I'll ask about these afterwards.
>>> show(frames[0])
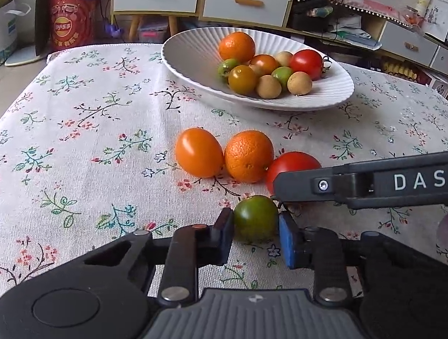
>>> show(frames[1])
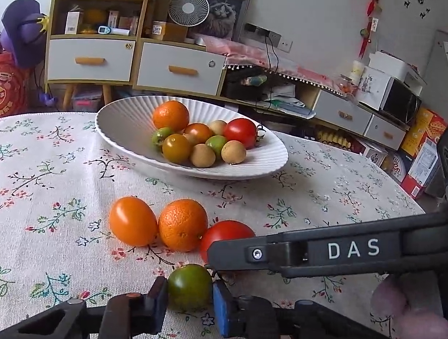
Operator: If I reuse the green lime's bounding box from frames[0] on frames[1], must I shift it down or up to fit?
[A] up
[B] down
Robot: B
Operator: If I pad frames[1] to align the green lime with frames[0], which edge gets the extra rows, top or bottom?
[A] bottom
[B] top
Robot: A
